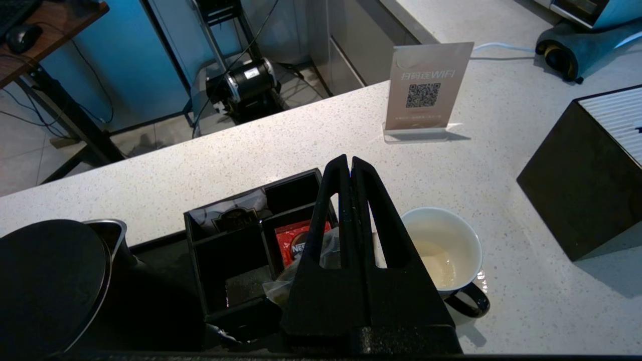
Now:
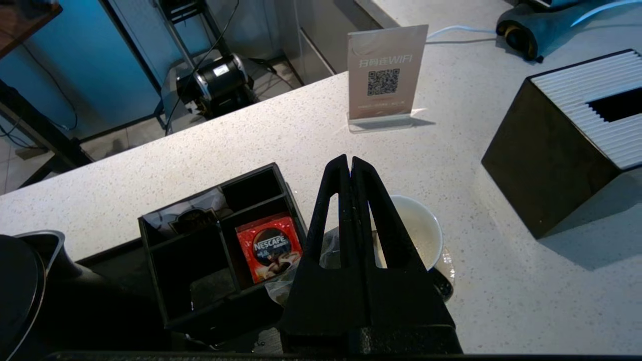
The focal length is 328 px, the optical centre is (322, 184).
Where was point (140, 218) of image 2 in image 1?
[186, 213]
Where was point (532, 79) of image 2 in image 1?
[580, 101]
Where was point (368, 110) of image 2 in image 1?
[405, 121]
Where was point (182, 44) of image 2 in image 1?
[216, 46]
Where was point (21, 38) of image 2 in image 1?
[70, 34]
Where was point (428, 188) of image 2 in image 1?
[462, 202]
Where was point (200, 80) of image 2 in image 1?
[231, 82]
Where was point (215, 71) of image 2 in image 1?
[246, 74]
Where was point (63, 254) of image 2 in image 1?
[124, 244]
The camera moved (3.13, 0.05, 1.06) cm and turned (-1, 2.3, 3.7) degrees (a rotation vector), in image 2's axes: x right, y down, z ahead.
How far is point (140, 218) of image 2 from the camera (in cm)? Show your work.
In image 1: (186, 213)
Lens distortion: small
Corrected for the turn = (186, 213) rotated by (1, -2.3, -3.7) degrees = (173, 217)
Disparity in x = 173 − 140 = 33 px
Pixels from centre = 173 − 322 = -149 px
Depth = (focal length × move right − pixels from centre × move ahead) / disparity = (328 × 3.13 − (-149) × 1.06) / 33 = (1026.64 − (-157.94)) / 33 = 1184.58 / 33 = 35.9 cm
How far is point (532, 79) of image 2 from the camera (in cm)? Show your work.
In image 1: (580, 101)
Lens distortion: small
Corrected for the turn = (580, 101) rotated by (1, -2.3, -3.7) degrees = (555, 82)
Disparity in x = 555 − 532 = 23 px
Pixels from centre = 555 − 322 = 233 px
Depth = (focal length × move right − pixels from centre × move ahead) / disparity = (328 × 3.13 − 233 × 1.06) / 23 = (1026.64 − 246.98) / 23 = 779.66 / 23 = 33.9 cm
